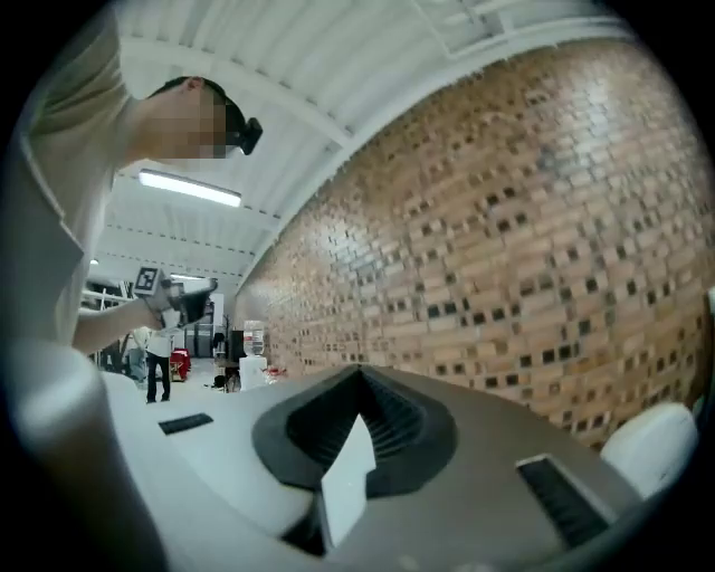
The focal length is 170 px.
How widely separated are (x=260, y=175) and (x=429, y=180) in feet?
6.438

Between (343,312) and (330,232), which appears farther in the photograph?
(330,232)

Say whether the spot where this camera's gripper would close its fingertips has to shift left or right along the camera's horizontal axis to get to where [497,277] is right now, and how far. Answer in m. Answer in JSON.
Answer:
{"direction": "right", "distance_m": 0.501}

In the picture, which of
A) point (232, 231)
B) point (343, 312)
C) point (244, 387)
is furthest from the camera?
point (232, 231)

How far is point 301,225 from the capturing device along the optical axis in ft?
5.508

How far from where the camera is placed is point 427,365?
2.097 feet

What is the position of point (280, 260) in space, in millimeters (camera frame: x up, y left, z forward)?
(291, 969, 1979)

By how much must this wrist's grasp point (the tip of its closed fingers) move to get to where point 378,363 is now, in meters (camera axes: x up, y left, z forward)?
(-0.354, -0.105, 0.707)

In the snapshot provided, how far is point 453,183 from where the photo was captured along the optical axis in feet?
2.121

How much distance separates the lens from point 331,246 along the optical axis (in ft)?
4.046

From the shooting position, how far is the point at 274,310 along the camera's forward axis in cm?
196.7

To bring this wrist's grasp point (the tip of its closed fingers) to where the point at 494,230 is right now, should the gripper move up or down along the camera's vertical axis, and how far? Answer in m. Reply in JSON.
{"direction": "up", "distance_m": 0.256}

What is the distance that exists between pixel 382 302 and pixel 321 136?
1748 millimetres

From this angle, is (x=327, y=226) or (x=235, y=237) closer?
(x=327, y=226)

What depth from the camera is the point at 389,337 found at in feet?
2.607

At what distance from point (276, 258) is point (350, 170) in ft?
4.898

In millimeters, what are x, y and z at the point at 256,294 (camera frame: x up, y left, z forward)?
(-180, 1807, 2708)

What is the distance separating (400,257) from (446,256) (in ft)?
0.734

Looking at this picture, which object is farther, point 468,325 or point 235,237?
point 235,237

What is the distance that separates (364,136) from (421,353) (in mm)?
1603

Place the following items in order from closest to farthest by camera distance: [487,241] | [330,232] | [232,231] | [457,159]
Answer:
[487,241], [457,159], [330,232], [232,231]

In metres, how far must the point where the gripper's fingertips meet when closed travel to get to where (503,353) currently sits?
0.638

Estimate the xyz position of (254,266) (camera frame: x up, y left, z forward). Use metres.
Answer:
(0.374, 2.204, 3.212)

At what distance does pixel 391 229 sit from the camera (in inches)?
34.06

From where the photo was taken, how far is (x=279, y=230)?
2.199 metres

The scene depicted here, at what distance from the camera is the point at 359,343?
925 millimetres

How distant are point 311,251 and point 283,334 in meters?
0.957
